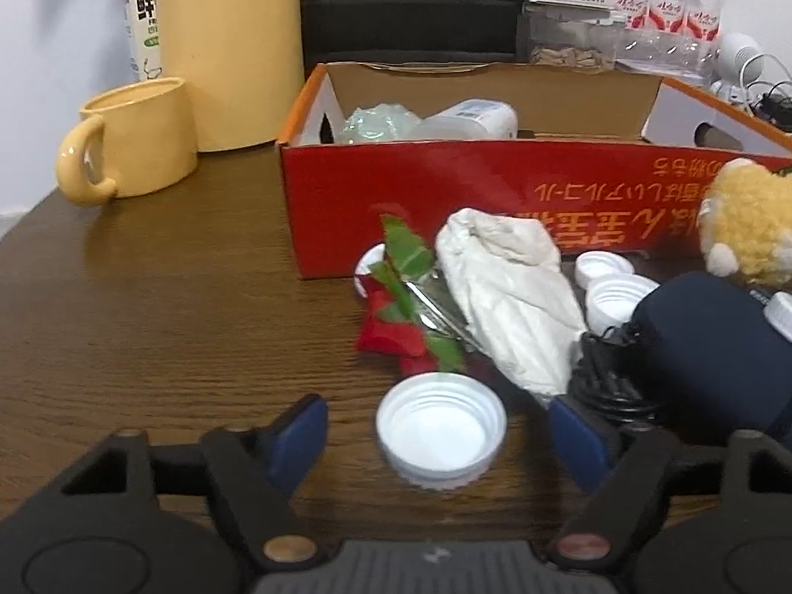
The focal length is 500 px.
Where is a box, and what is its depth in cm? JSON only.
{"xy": [443, 181], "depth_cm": 22.6}
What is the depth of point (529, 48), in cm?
53.5
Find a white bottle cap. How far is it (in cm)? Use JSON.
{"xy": [440, 439], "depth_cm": 15.0}
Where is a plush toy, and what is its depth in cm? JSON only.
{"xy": [779, 226], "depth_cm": 17.8}
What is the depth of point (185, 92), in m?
0.358
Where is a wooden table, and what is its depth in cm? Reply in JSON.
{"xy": [107, 354], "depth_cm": 19.9}
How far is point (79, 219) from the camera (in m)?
0.317
